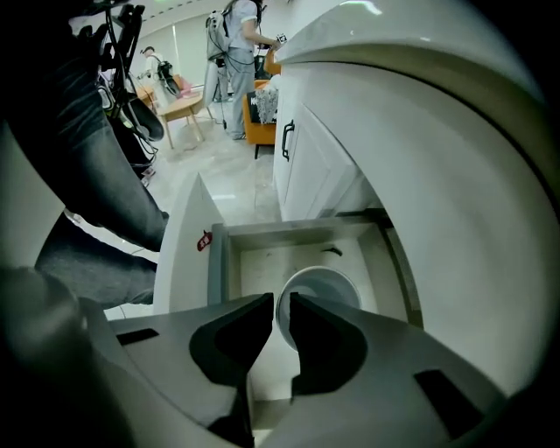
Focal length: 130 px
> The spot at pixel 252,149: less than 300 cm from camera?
Yes
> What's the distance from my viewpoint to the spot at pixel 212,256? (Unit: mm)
Approximately 121 mm
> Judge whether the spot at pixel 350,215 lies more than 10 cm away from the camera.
Yes
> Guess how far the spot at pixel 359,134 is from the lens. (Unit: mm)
Approximately 102 mm
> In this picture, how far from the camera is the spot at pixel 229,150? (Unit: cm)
Approximately 114.3 cm
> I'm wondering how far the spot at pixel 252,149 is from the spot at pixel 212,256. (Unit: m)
Approximately 1.336 m
